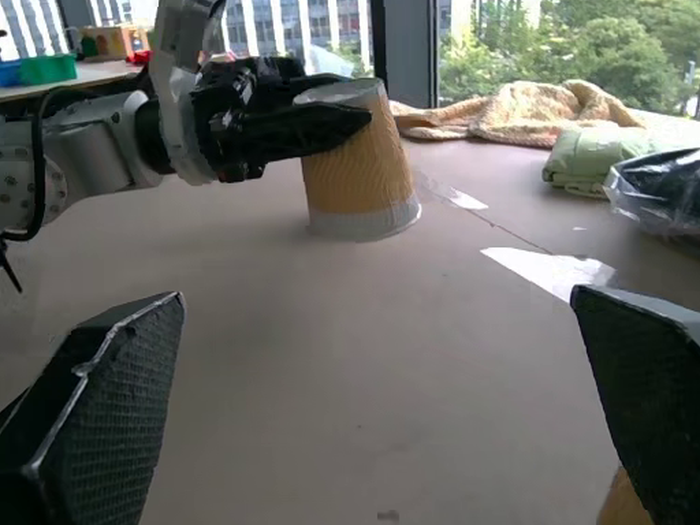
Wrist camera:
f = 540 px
Pixel (160, 32) sits 0.317 metres from the camera.
When pixel (280, 409) and pixel (282, 118) are compared by camera distance, the farther is pixel (282, 118).
In this image, the depth of pixel (375, 350) is roughly 0.319 metres.
From the lens, pixel (368, 261) is about 0.416 metres away.
Between pixel (302, 145) and pixel (345, 151), the more distant from the lens is pixel (345, 151).
Measured point to point, pixel (302, 145) and pixel (368, 261) are 0.103 metres apart.
